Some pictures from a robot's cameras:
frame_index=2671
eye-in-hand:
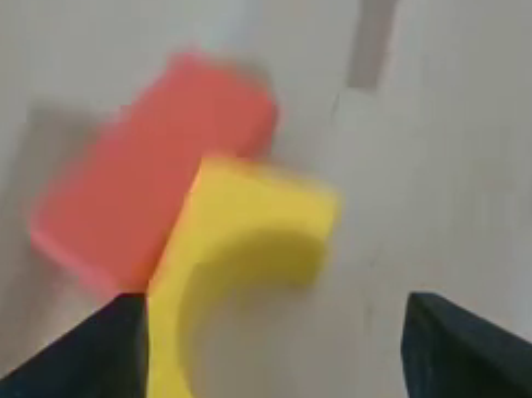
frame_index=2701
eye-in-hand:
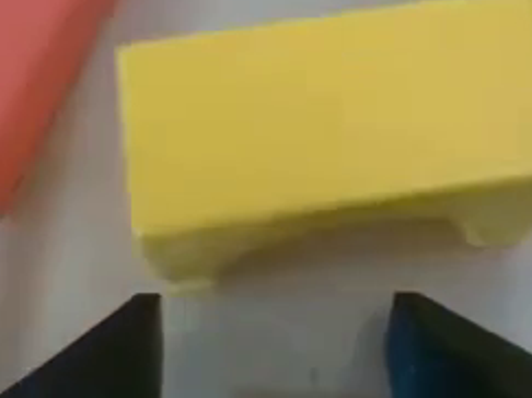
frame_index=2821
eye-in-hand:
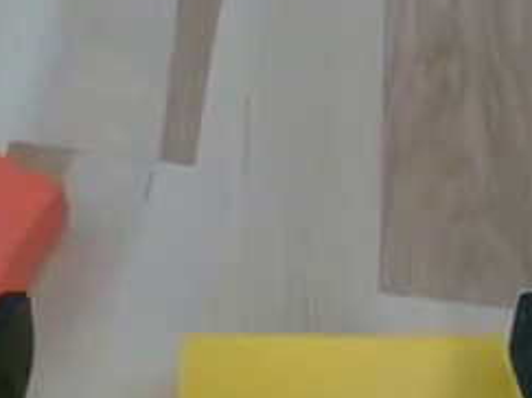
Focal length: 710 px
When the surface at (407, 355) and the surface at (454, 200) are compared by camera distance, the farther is the surface at (454, 200).
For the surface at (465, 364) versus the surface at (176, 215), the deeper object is the surface at (176, 215).
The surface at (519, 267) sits 159 mm from the camera.
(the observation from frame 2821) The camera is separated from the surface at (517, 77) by 185 mm.
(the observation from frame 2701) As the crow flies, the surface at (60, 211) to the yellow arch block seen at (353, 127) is 56 mm.
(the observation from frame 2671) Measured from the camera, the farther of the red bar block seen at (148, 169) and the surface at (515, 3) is the surface at (515, 3).
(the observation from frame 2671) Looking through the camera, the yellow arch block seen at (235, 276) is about 156 mm away.
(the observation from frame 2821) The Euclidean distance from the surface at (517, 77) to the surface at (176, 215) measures 95 mm.
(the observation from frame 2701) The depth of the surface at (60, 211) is 122 mm.
